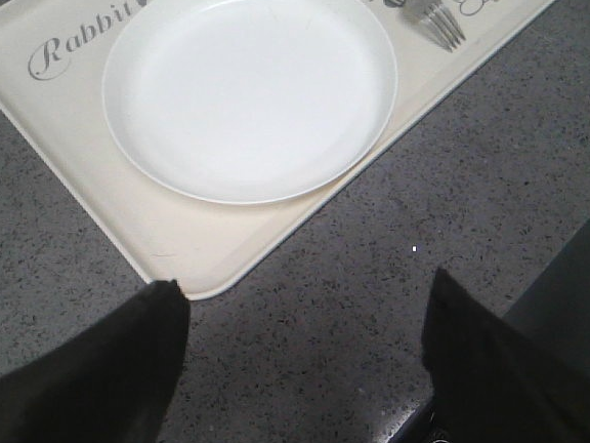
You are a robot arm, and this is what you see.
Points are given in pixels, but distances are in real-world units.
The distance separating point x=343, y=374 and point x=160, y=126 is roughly 0.189 m.
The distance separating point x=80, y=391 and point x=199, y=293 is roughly 0.202 m.
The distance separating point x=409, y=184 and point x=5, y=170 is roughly 0.251 m.
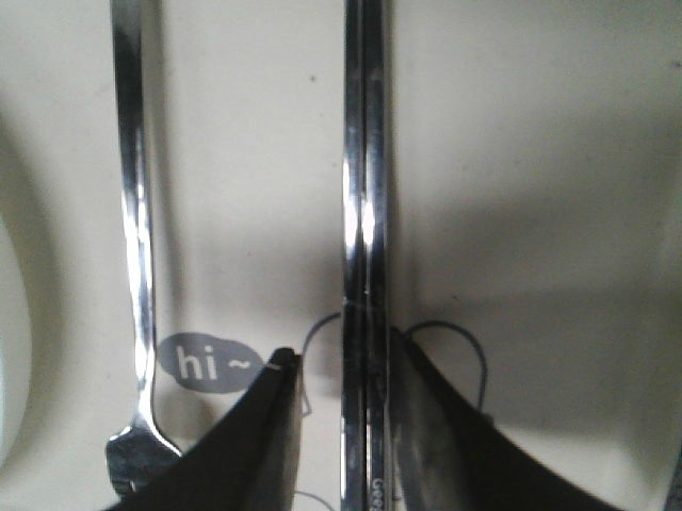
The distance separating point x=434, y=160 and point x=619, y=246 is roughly 0.044 m.
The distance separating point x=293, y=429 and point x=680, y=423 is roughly 0.092 m.
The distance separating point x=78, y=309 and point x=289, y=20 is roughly 0.099 m.
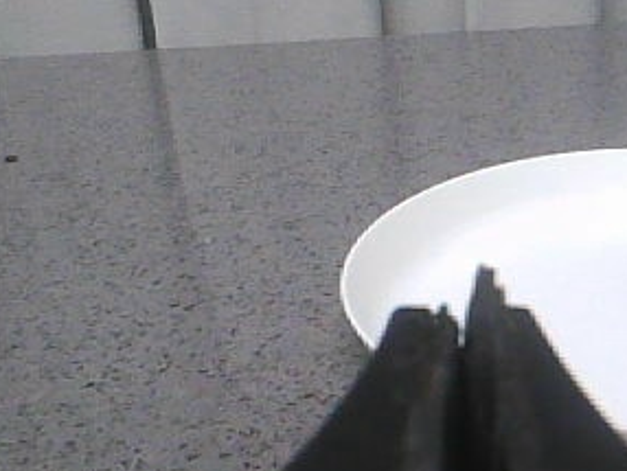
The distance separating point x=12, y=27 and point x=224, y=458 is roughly 0.517 m.
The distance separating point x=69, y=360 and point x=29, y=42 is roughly 0.437 m.
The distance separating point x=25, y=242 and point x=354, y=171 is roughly 0.138 m.
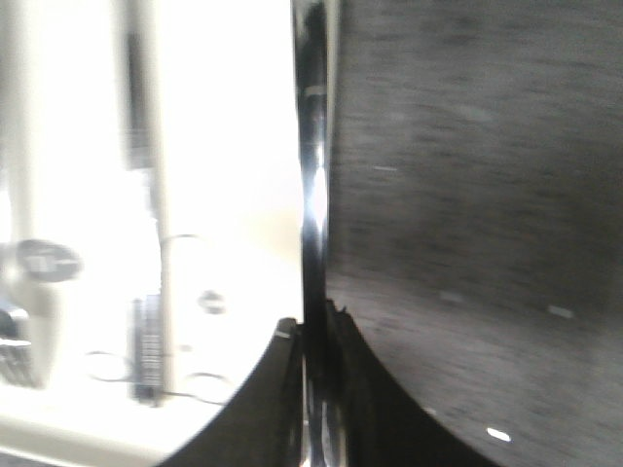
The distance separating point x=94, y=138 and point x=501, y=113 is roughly 0.155 m.
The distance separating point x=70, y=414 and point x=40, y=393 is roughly 0.016 m.
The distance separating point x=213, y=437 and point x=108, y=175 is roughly 0.150 m.
